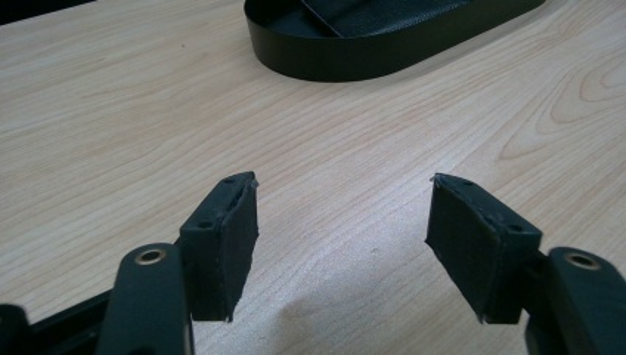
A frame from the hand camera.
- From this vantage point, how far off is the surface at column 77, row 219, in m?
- 0.157m.
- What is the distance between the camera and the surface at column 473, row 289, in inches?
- 3.1in.
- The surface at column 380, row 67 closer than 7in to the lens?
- No.
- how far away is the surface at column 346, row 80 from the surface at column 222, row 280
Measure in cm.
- 17.7cm.
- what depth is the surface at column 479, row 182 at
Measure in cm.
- 15.2cm.
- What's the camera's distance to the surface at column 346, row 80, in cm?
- 21.9cm.
